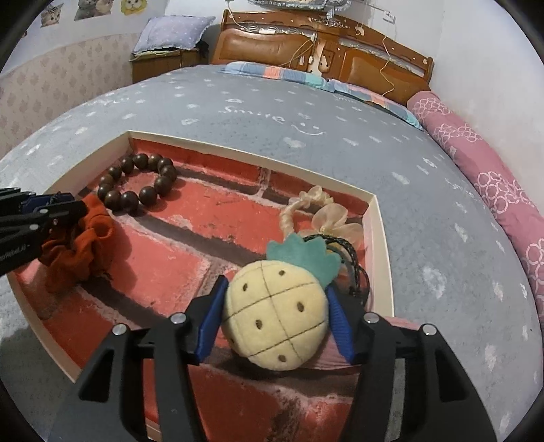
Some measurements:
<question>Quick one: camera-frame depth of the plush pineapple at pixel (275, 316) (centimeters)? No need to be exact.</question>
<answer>The camera is 9 centimeters from the plush pineapple at pixel (275, 316).</answer>
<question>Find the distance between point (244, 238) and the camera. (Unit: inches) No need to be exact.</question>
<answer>Looks like 7 inches.</answer>
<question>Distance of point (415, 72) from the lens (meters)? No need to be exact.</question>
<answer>Somewhere near 1.07 meters.</answer>
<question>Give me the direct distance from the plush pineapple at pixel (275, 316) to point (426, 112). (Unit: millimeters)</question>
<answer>Looks like 1461 millimeters.</answer>
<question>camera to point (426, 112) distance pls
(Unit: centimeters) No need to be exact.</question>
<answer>That's 91 centimeters.</answer>
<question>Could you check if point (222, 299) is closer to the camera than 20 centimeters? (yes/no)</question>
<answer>yes</answer>
